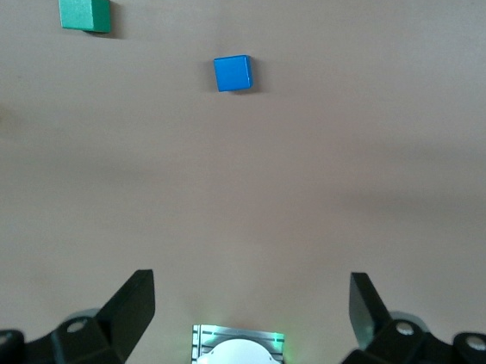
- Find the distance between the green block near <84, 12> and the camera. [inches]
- Approximately 18.8 inches.
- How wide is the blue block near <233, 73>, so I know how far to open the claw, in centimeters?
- 5.5 centimeters wide.
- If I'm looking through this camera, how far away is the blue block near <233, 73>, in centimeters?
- Roughly 50.5 centimeters.
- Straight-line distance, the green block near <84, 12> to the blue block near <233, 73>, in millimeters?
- They're about 230 millimeters apart.
